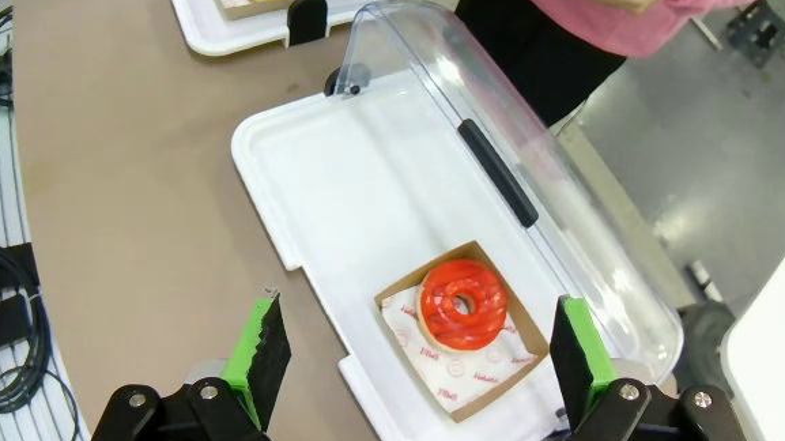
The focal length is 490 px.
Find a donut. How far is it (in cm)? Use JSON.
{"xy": [460, 281], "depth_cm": 47.4}
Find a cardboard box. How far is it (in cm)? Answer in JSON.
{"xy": [536, 345], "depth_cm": 47.5}
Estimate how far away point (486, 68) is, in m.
0.434
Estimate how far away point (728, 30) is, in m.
2.879
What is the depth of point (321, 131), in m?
0.560
